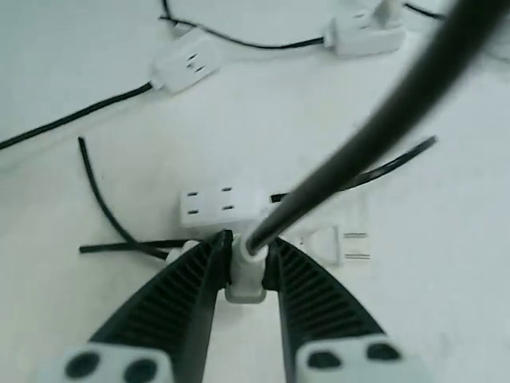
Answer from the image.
Operator: What's the end-to-end length of the plug seen at column 194, row 57, in cm? Round it.
Robot: ~5 centimeters.
Operator: Quick one: depth of the plug seen at column 194, row 57, in cm? Round it.
Robot: ~25 centimeters.
